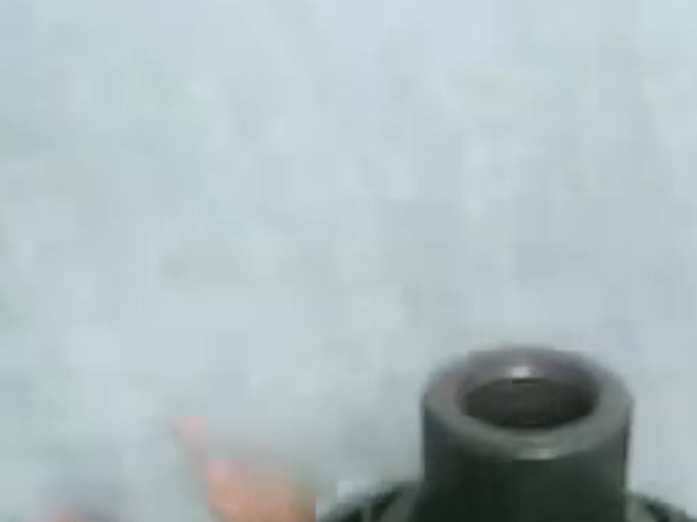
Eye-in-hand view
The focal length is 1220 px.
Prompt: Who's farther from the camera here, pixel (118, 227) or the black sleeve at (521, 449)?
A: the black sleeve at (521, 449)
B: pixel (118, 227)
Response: B

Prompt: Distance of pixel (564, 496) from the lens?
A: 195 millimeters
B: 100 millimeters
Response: B

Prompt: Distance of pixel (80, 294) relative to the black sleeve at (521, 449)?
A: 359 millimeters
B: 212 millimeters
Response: B

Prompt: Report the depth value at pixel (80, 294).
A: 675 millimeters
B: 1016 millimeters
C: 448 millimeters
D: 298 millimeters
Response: D

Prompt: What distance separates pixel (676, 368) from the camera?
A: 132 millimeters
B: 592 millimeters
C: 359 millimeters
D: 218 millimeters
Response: D

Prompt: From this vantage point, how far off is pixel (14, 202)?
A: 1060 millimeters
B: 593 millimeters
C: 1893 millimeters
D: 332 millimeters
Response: D

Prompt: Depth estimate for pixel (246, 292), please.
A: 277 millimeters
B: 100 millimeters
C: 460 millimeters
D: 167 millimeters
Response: A

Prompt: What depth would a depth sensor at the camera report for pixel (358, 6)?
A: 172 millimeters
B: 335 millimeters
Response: B

